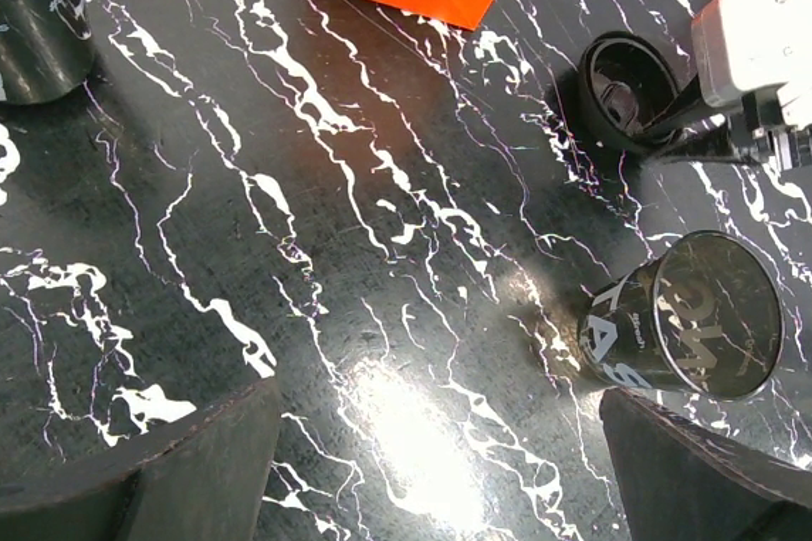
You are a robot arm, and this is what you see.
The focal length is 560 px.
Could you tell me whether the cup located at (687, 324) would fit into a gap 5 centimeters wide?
No.
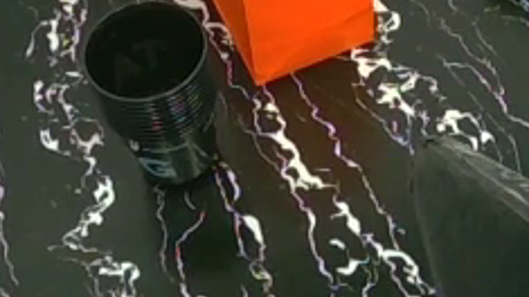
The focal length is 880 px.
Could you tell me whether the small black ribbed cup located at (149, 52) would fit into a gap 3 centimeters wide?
No.
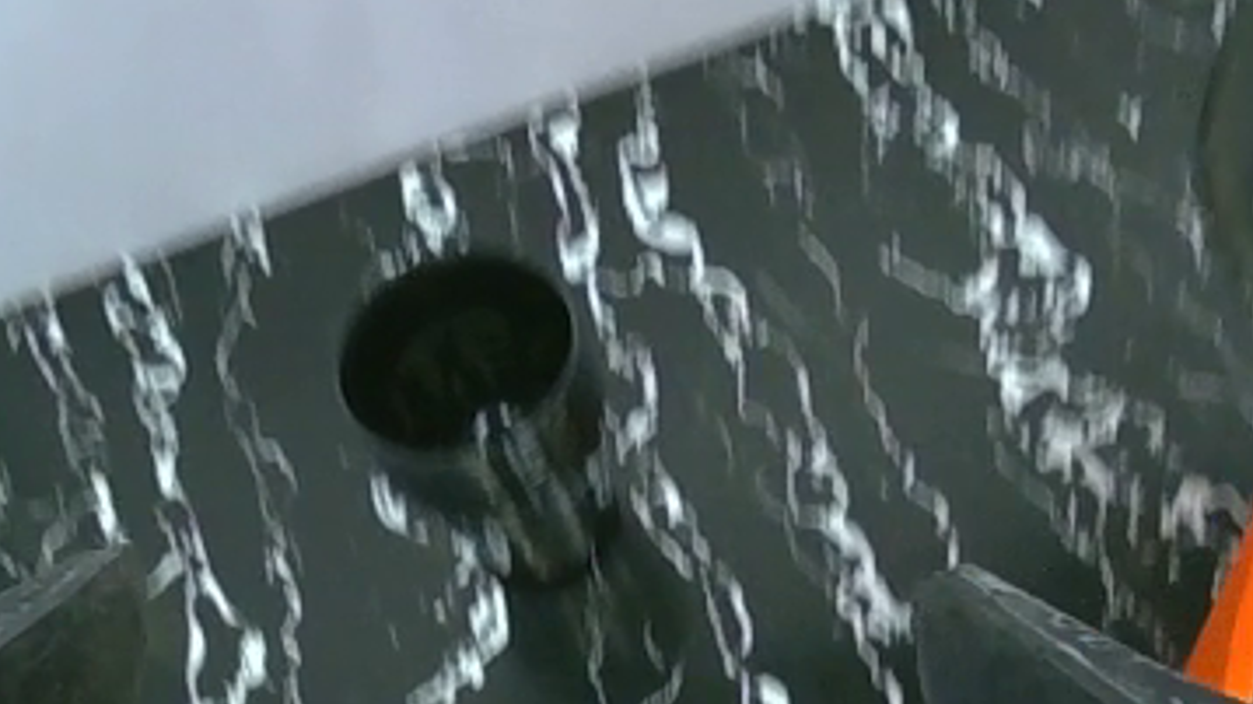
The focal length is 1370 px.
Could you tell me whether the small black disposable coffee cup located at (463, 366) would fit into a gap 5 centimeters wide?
No.
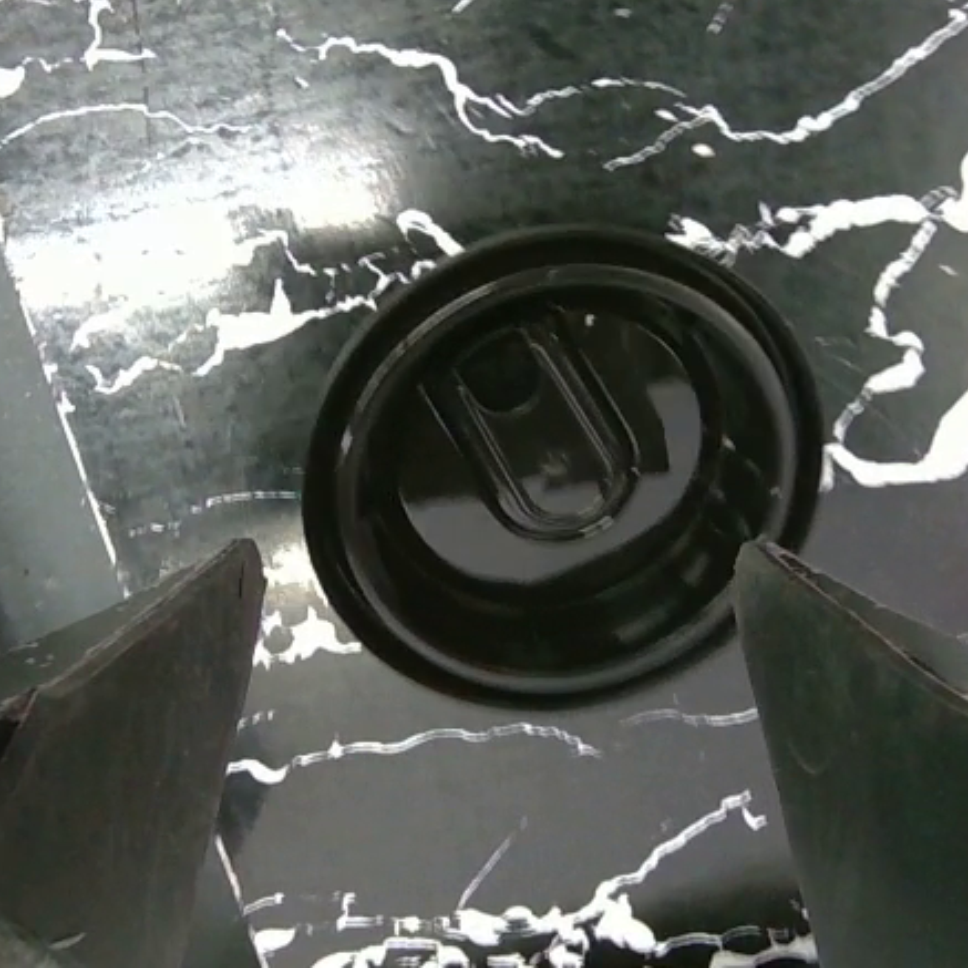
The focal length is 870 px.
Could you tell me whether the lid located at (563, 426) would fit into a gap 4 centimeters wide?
No.
